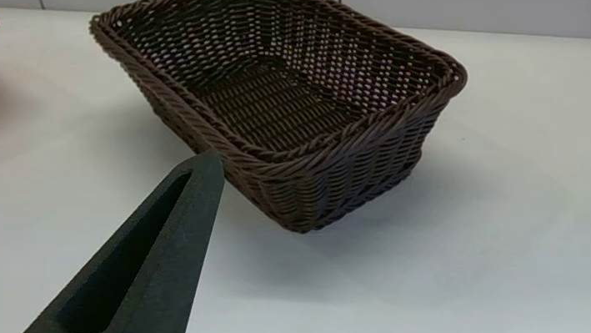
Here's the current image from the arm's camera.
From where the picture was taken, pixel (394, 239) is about 0.421 m away.
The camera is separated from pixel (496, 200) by 0.455 m.
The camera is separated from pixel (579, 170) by 0.486 m.
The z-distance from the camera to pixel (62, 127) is 0.560 m.
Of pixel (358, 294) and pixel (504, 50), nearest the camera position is pixel (358, 294).
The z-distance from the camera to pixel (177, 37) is 0.568 m.
